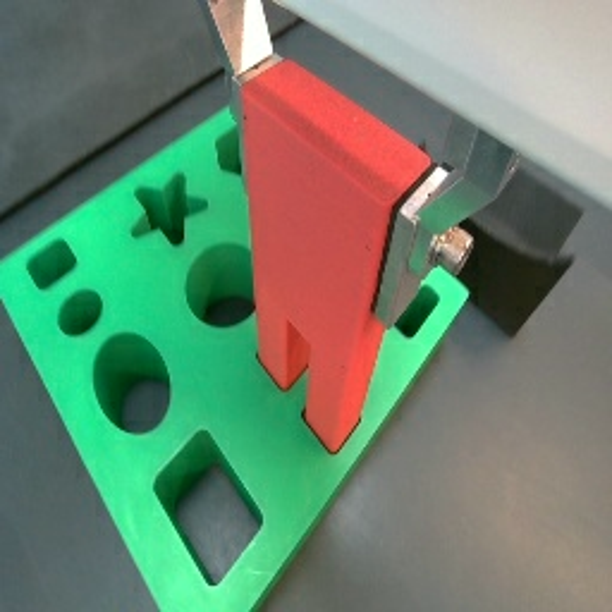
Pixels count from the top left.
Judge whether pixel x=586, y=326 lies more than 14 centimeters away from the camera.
yes
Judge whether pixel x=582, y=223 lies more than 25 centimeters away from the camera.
yes
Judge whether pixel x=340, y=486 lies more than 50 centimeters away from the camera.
no
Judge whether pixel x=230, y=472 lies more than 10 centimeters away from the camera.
yes
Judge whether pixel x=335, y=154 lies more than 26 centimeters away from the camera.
no
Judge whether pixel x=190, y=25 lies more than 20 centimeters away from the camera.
yes
